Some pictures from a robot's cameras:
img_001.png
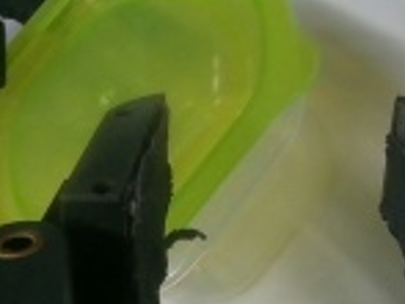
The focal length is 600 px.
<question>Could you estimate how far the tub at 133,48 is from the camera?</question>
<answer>17.0 centimetres</answer>
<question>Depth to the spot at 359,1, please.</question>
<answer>20.2 centimetres</answer>
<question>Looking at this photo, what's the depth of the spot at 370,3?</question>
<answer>19.8 centimetres</answer>
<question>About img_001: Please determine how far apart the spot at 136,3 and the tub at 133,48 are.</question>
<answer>1.4 centimetres</answer>
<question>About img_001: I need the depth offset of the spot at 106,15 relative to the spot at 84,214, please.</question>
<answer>10.5 centimetres</answer>
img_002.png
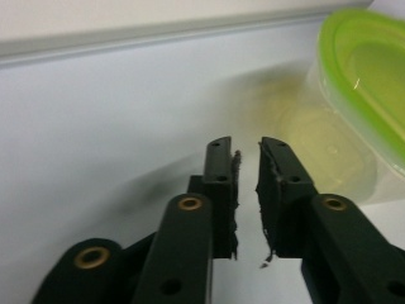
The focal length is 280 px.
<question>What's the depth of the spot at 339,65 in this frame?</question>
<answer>10.8 centimetres</answer>
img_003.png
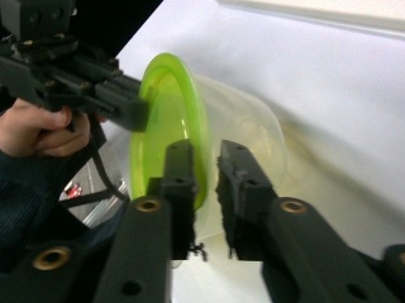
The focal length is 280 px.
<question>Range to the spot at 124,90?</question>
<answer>17.8 centimetres</answer>
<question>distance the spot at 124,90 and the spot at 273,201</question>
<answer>13.5 centimetres</answer>
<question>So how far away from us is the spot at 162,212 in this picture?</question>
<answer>6.8 centimetres</answer>
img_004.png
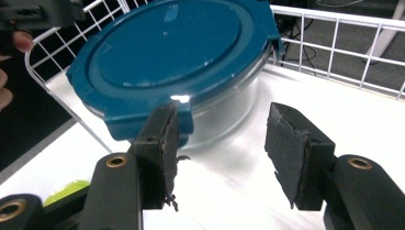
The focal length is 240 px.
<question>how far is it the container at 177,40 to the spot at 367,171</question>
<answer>13.8 centimetres</answer>
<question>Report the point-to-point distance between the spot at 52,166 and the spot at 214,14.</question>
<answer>47.6 centimetres</answer>
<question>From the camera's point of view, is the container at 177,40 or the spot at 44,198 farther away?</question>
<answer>the spot at 44,198</answer>
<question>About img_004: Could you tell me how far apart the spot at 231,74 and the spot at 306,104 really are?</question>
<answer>9.4 centimetres</answer>
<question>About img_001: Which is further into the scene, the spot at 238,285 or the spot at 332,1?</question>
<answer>the spot at 332,1</answer>
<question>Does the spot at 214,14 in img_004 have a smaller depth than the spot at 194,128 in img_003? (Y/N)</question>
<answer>N</answer>
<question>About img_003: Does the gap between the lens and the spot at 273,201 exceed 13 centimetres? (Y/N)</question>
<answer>N</answer>
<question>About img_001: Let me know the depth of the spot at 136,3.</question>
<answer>17.3 centimetres</answer>
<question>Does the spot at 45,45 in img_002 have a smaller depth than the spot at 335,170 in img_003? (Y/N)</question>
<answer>Y</answer>
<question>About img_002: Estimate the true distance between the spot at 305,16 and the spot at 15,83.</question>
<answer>22.5 centimetres</answer>
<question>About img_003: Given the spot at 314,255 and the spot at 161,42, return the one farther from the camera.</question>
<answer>the spot at 161,42</answer>
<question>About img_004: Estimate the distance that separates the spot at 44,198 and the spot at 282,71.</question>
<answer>46.7 centimetres</answer>
